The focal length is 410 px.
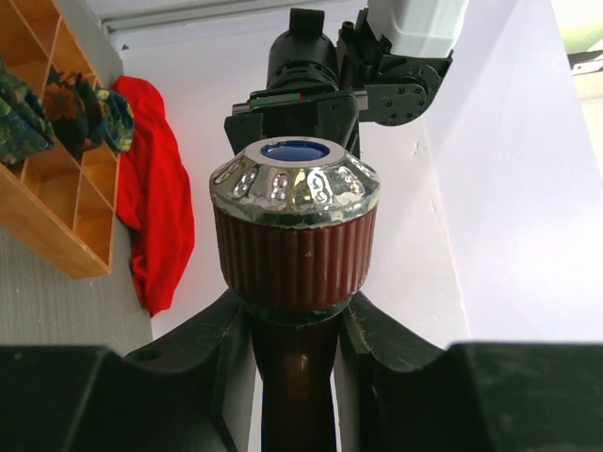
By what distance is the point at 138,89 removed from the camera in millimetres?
737

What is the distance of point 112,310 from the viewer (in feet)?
1.90

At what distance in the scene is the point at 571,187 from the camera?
2.716 feet

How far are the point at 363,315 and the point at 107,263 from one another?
18.03 inches

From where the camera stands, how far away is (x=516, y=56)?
86.8 cm

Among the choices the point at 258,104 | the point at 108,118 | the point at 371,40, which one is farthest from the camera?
the point at 108,118

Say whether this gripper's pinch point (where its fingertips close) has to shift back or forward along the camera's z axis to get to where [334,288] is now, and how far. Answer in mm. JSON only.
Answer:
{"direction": "back", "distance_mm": 56}

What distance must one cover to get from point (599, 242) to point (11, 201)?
3.182ft

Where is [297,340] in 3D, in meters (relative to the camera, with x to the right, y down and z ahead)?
(-0.001, 0.028, 0.099)

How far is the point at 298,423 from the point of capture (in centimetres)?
10.3

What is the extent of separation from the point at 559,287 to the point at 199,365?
0.91 metres

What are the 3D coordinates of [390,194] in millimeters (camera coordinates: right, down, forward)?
(177, -63, 813)

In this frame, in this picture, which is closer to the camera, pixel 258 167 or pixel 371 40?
pixel 258 167

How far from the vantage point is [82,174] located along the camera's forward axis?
1.505ft

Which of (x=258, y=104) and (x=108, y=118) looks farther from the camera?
(x=108, y=118)

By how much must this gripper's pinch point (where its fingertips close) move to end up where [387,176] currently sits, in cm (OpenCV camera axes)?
(17.6, -11.9, 66.9)

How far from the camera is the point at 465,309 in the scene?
30.83 inches

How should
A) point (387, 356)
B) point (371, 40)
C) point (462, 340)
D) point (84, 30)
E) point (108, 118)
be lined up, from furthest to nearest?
point (462, 340) > point (84, 30) > point (108, 118) > point (371, 40) > point (387, 356)

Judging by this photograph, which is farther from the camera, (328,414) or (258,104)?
(258,104)

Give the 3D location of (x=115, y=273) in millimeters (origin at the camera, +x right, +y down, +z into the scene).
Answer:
(-280, 72, 610)

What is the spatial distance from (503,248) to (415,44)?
63.6cm

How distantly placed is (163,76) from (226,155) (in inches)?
8.51

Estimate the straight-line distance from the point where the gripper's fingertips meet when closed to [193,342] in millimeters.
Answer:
70

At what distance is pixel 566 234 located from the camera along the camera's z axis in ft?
2.67

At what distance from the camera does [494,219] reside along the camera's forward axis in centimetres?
81.3

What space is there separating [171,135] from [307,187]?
0.73 m

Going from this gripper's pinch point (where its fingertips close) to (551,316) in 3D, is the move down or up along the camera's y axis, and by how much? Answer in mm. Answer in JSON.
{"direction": "down", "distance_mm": 157}
